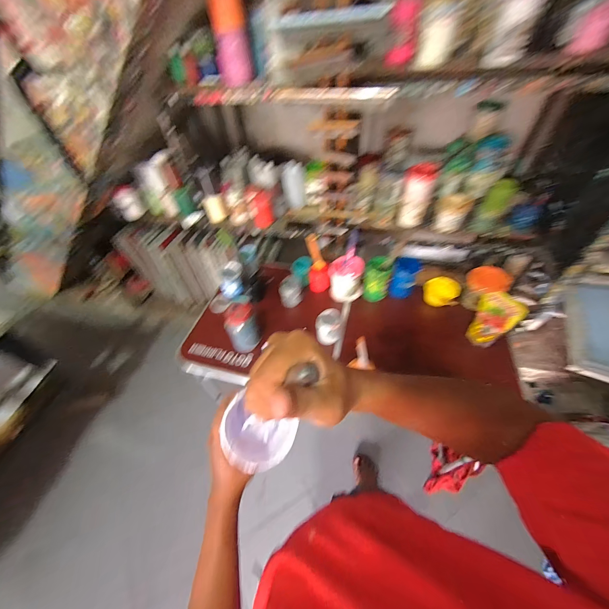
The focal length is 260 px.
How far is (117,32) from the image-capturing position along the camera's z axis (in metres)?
0.707

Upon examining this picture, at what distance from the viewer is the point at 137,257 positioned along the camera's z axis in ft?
5.426

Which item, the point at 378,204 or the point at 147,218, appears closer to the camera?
the point at 378,204

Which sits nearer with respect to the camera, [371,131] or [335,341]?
[335,341]

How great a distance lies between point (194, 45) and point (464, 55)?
964 mm

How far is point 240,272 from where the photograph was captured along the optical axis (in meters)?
1.084

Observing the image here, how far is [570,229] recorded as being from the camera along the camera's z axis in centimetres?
101.6

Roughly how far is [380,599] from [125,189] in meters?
1.791

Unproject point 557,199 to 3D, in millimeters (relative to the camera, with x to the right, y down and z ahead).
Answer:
(1026, -426, 1061)

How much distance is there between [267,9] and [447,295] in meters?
1.075

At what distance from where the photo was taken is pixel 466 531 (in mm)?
1105

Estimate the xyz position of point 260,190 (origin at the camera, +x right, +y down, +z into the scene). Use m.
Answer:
(-0.226, -0.585, 1.338)

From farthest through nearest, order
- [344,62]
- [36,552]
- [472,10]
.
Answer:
[36,552] → [472,10] → [344,62]

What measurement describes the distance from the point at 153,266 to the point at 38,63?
954 millimetres

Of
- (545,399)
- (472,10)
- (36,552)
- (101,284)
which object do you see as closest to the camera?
(472,10)

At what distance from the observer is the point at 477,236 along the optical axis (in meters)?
1.176

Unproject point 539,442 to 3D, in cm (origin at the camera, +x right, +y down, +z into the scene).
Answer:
(22.4, 13.2, 24.9)

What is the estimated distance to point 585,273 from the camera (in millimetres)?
903

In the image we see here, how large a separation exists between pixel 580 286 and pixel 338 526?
1.243m

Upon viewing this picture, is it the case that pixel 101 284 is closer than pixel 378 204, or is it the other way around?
pixel 378 204

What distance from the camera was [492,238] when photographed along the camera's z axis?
3.874 ft

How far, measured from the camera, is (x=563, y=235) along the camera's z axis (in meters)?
1.052

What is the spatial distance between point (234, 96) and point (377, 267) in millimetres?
803
